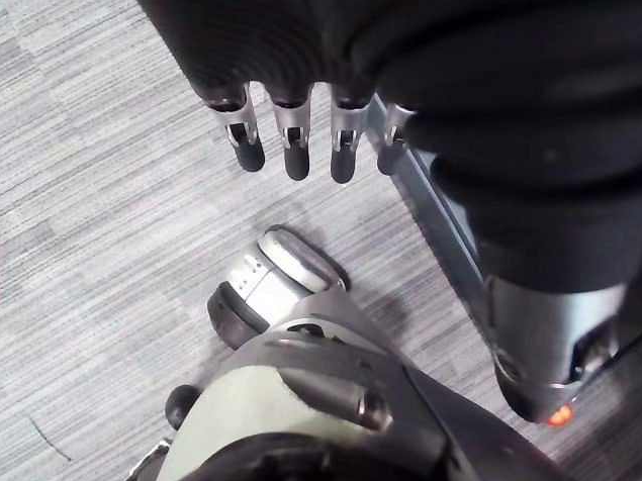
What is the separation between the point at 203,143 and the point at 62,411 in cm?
51.8

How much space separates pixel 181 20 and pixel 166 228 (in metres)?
0.536

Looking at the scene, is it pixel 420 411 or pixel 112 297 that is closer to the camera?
pixel 420 411

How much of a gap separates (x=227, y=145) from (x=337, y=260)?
28.4cm

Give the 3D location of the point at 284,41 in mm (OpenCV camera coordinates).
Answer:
(-8, -46, 73)

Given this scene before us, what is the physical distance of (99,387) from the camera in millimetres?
529

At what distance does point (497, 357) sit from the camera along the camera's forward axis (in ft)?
0.354

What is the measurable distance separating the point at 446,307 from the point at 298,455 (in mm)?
525

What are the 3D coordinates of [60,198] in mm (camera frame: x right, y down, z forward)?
(-446, -71, 543)

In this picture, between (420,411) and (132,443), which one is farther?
(132,443)

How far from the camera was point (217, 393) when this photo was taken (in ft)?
0.468

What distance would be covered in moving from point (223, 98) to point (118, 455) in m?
0.668

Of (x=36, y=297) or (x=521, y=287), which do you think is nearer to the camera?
(x=521, y=287)

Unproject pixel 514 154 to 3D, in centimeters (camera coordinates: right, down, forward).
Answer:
(3.6, -1.6, 5.7)

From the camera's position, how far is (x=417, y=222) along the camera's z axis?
570mm

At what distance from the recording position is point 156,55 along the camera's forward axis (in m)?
0.565

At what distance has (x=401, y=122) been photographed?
11.9 centimetres

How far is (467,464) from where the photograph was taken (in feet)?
0.329

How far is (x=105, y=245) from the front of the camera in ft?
1.780

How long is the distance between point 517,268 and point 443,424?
7.5cm

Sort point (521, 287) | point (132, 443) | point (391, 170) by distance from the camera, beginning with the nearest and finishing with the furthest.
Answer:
point (521, 287), point (391, 170), point (132, 443)

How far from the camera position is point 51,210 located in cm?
54.1

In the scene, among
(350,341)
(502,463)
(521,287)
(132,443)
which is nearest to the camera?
(521,287)
